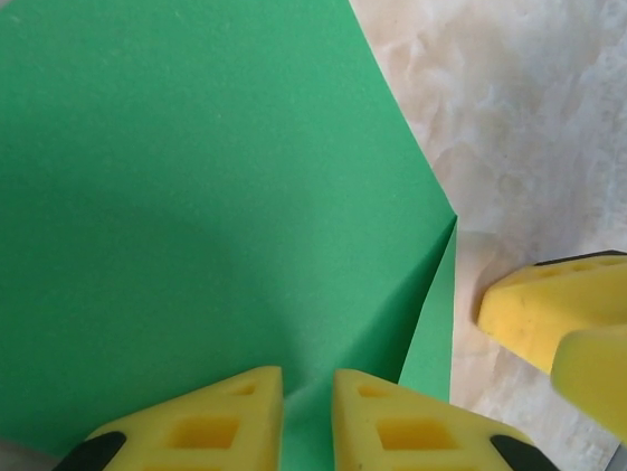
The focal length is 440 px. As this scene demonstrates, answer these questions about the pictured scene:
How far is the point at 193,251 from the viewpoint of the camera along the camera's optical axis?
0.077 metres

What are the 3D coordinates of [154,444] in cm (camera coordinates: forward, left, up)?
(6.2, 2.3, -3.0)

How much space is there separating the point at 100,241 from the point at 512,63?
0.468 ft

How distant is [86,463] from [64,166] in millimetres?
40

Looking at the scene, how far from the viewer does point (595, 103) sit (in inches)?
8.25

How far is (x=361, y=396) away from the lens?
7.7 centimetres

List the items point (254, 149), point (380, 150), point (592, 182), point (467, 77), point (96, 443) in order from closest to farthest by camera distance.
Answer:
point (96, 443) → point (254, 149) → point (380, 150) → point (467, 77) → point (592, 182)

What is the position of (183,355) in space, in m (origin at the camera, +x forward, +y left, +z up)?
(0.079, 0.023, -0.022)

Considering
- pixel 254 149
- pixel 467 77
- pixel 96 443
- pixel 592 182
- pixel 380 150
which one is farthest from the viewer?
pixel 592 182

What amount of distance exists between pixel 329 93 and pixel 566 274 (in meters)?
0.102

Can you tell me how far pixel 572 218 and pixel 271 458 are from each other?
19.3 centimetres

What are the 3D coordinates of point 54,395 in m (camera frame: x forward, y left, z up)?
(0.065, 0.039, -0.024)

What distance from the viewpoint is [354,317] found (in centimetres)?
11.0

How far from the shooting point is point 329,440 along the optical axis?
11.0 cm

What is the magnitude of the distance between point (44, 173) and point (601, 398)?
11.0 centimetres

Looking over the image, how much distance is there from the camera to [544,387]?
218 mm

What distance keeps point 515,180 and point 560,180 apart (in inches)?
1.76

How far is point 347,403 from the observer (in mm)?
75

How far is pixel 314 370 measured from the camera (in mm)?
103

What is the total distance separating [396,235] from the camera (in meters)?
0.118

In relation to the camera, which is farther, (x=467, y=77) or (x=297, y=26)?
(x=467, y=77)

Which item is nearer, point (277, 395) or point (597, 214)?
point (277, 395)

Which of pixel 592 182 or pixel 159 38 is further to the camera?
pixel 592 182
